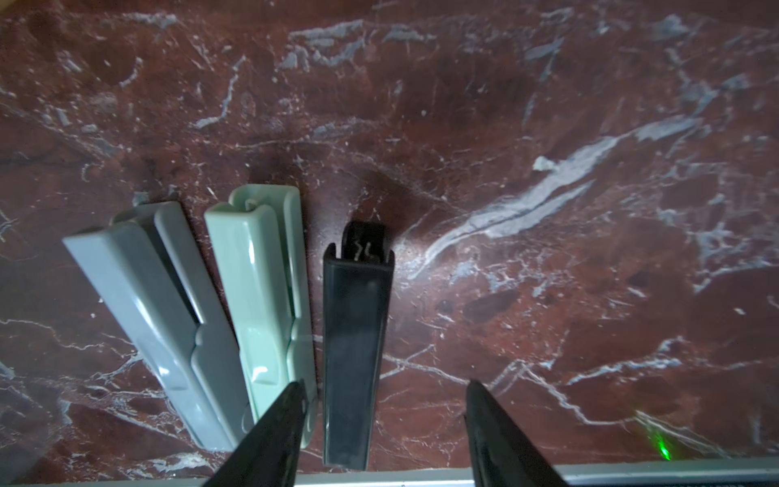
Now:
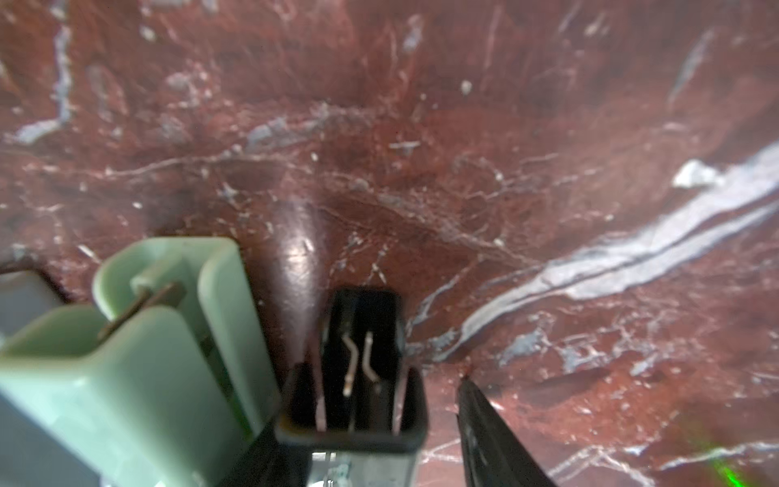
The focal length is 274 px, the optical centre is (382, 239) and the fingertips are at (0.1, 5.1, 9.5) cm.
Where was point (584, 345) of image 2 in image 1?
[500, 272]
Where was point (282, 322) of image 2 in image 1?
[316, 245]
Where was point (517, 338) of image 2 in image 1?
[459, 264]
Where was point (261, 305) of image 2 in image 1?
[306, 232]
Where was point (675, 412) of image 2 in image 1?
[567, 331]
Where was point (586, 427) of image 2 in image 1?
[510, 341]
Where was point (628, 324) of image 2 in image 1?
[524, 257]
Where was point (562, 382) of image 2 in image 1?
[490, 300]
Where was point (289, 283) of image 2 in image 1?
[324, 218]
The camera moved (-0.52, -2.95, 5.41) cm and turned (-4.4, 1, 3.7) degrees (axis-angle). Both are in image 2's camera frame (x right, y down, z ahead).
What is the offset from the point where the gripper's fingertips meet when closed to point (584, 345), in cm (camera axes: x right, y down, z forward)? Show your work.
Match in image 1: (500, 272)
Lens distortion: small
With the camera's turn undone = (500, 272) rotated by (4.4, -1, -3.7) degrees = (495, 243)
Parallax in y = 243 - 345 = -102 px
Pixels from centre = 243 - 239 = 4 px
Depth = (focal length × move down - pixels from centre × move ahead) / parallax = (274 × (-2.95) - 4 × 5.41) / (-102) = (-808.3 - 21.64) / (-102) = -829.94 / (-102) = 8.1 cm
Right of the camera = (x - centre x) × depth / focal length = (584 - 382) × 8.1 / 274 = 6.0 cm
Down from the camera = (y - centre y) × depth / focal length = (345 - 239) × 8.1 / 274 = 3.1 cm
From the fingertips = (right, down, depth) - fingertips = (6.0, 3.1, 8.1) - (0.1, 5.1, 9.5) = (5.9, -2.0, -1.4) cm
Is that point where the fingertips would close? no
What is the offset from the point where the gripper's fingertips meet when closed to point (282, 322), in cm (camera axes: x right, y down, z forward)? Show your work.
Match in image 1: (316, 245)
Lens distortion: small
With the camera's turn undone = (316, 245) rotated by (4.4, -1, -3.7) degrees = (311, 228)
Parallax in y = 228 - 322 = -94 px
Pixels from centre = 228 - 239 = -11 px
Depth = (focal length × move down - pixels from centre × move ahead) / parallax = (274 × (-2.95) - (-11) × 5.41) / (-94) = (-808.3 - (-59.51)) / (-94) = -748.79 / (-94) = 8.0 cm
Right of the camera = (x - centre x) × depth / focal length = (282 - 382) × 8.0 / 274 = -2.9 cm
Down from the camera = (y - centre y) × depth / focal length = (322 - 239) × 8.0 / 274 = 2.4 cm
From the fingertips = (right, down, depth) - fingertips = (-2.9, 2.4, 8.0) - (0.1, 5.1, 9.5) = (-3.0, -2.7, -1.5) cm
Is that point where the fingertips would close? no
